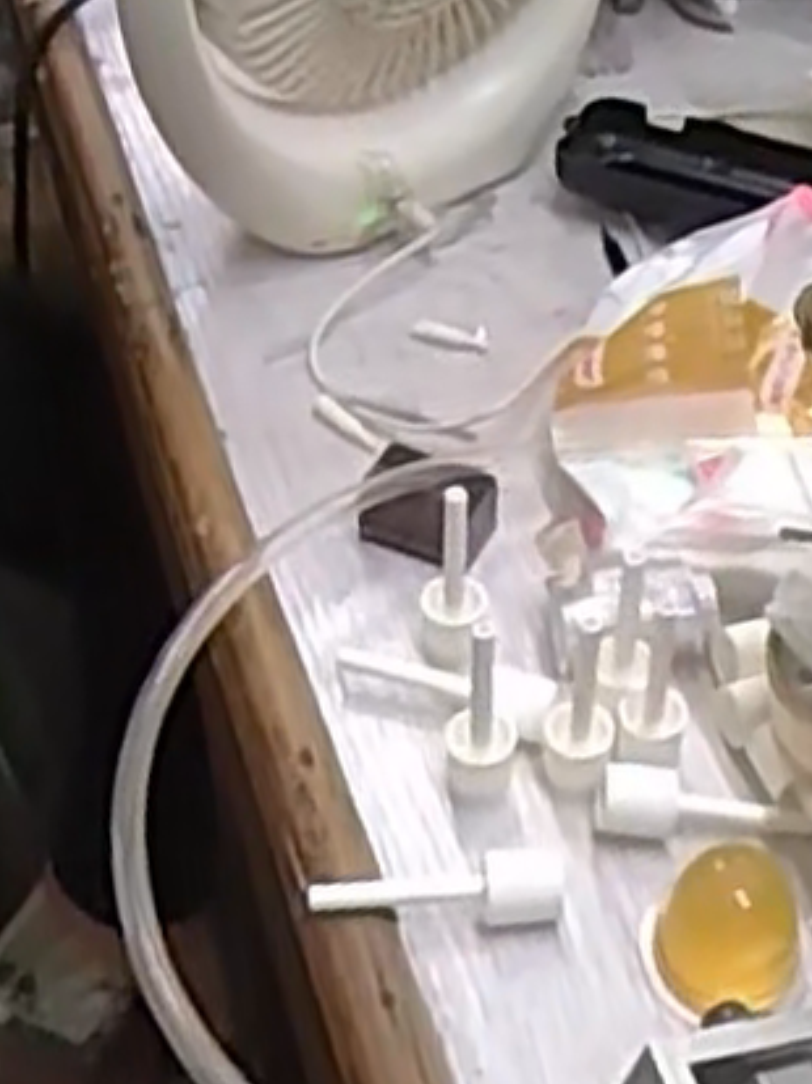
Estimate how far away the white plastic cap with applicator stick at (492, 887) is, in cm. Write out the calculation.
Edge pixels: (305, 899), (564, 887)
Actual span: about 6.7 cm
Apparent span = sqrt((564 - 305)^2 + (899 - 887)^2) = 259 px
Focal length: about 1750 px
Distance from the camera = focal length * actual span / apparent span = 1750 * 6.7 / 259 = 45.3 cm
